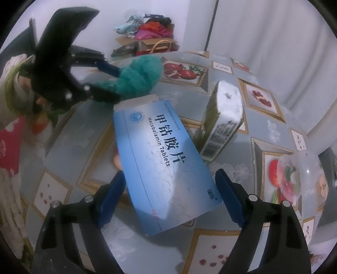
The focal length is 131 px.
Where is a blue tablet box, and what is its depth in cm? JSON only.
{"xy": [163, 167], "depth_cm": 10.9}
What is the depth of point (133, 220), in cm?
10.6
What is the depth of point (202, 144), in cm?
13.2
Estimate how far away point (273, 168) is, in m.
0.152
